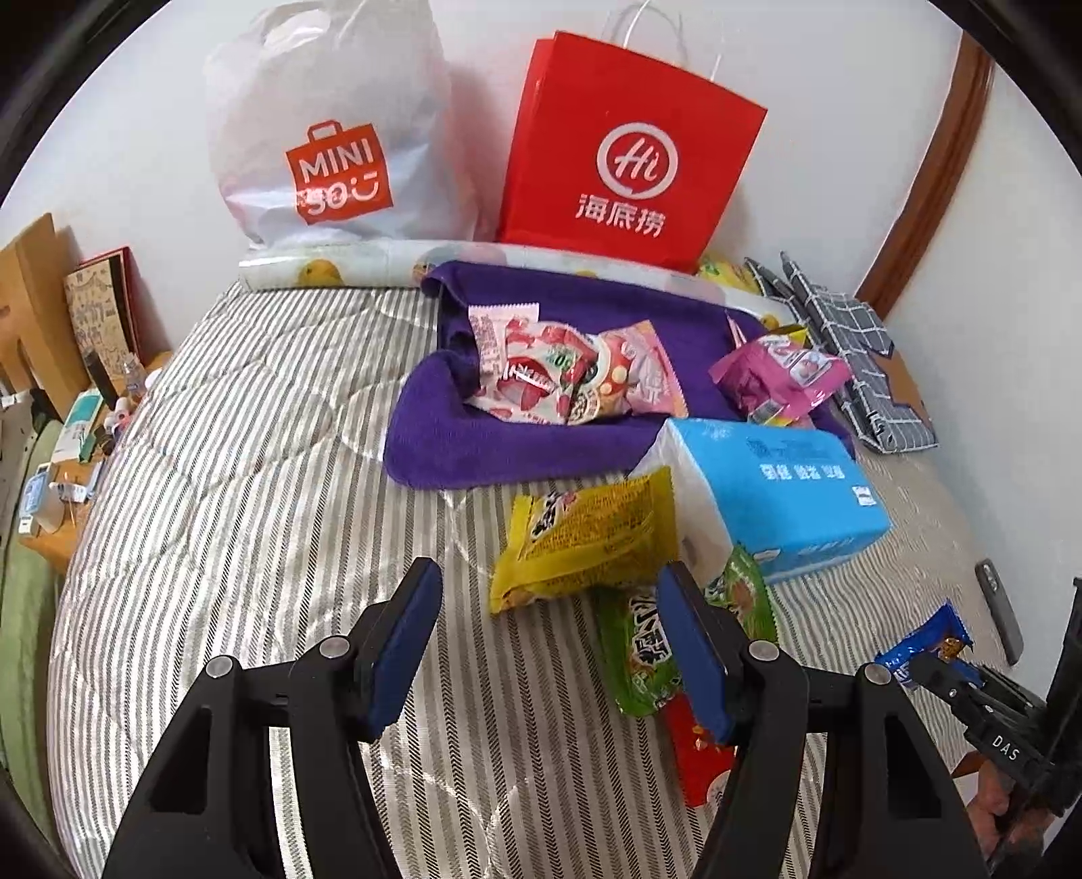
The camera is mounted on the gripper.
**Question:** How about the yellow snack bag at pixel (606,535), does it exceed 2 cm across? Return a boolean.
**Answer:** True

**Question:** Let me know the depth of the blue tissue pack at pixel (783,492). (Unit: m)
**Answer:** Estimated at 0.188 m.

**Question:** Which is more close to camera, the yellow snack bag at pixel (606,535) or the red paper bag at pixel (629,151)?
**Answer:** The yellow snack bag is closer.

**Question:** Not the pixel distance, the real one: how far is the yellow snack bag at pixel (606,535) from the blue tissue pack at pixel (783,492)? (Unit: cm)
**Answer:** That's roughly 10.0 cm.

